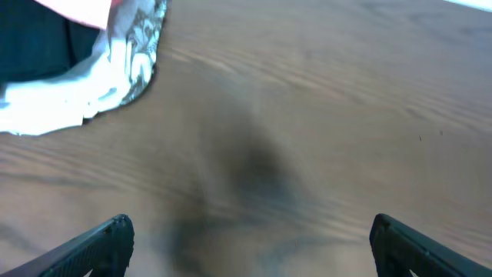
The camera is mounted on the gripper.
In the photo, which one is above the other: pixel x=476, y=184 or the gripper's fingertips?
Pixel x=476, y=184.
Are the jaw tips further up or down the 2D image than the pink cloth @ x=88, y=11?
Down.
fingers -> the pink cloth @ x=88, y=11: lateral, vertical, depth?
Left by 130 mm, up by 77 mm and forward by 155 mm.
